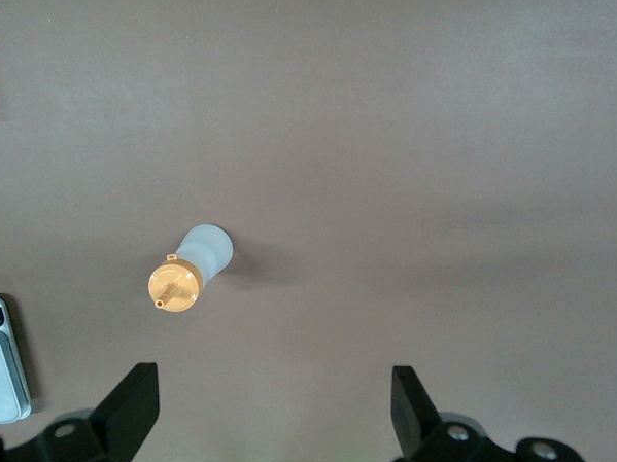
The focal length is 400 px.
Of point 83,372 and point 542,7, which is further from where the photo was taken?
point 83,372

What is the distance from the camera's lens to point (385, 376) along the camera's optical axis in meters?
0.61

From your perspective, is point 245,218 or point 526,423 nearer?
point 245,218

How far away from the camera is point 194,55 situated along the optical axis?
0.51 m

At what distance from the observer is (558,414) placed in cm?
62.5

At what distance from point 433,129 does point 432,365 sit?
35.0 cm

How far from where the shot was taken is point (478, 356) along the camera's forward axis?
602 millimetres

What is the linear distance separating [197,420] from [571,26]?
2.516 feet

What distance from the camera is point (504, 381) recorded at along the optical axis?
0.61m

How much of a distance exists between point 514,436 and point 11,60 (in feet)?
2.99

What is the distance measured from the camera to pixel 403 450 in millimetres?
133

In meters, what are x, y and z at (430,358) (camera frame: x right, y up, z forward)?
(0.183, -0.193, 0.603)

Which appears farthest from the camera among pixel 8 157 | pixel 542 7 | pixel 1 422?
pixel 1 422

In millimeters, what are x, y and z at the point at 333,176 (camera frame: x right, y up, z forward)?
(33, 74, 540)

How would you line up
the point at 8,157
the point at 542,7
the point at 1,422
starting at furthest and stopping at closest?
the point at 1,422 > the point at 8,157 > the point at 542,7

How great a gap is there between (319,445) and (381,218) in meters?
0.38

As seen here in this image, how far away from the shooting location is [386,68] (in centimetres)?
50.8

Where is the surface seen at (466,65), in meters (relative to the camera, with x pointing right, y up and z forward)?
(0.201, 0.212, 0.507)

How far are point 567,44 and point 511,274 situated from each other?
308 mm

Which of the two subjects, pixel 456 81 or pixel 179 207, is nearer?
pixel 456 81

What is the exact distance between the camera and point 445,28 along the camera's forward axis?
19.56 inches

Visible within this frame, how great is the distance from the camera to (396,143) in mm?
530

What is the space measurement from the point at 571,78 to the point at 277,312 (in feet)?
1.65
